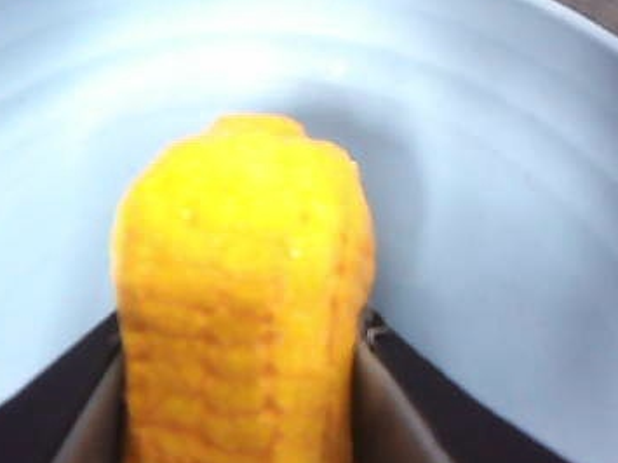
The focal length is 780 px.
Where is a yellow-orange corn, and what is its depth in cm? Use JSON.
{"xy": [241, 239], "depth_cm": 10.2}
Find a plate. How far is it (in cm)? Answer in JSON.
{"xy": [582, 234], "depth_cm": 13.5}
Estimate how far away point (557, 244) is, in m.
0.136
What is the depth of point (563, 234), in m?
0.136
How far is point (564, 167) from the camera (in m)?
0.135
